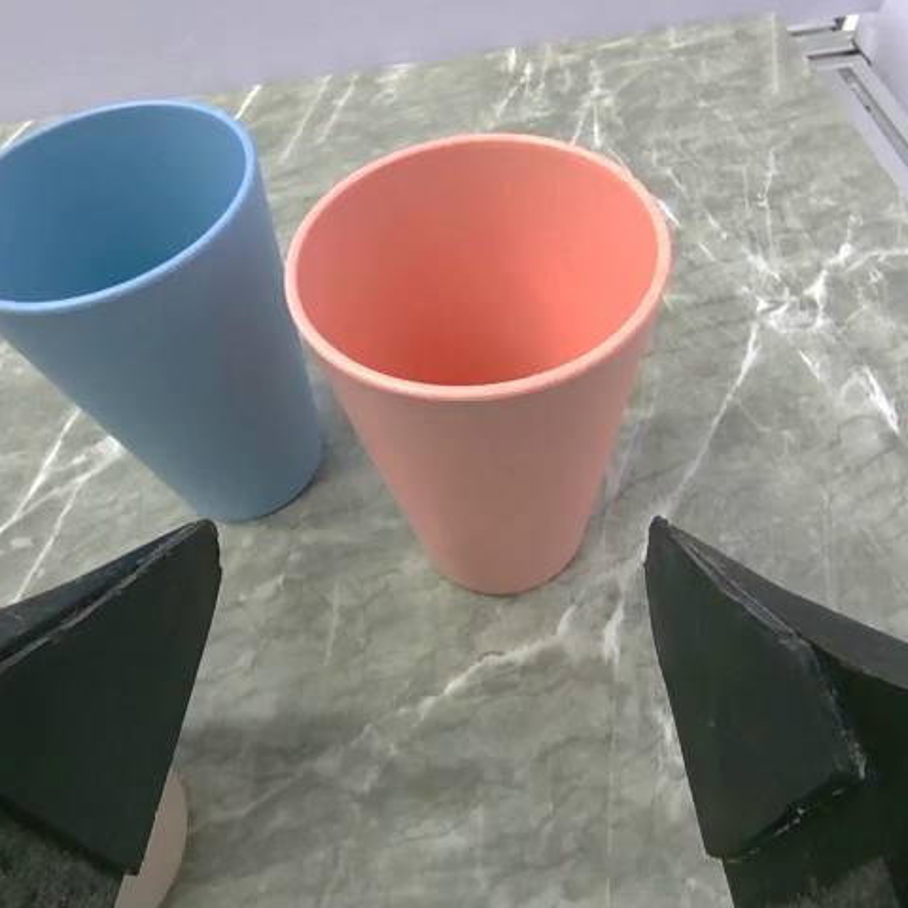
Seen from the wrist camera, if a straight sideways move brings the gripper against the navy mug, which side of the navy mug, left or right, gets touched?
Right
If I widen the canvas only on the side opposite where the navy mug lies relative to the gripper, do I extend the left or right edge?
Right
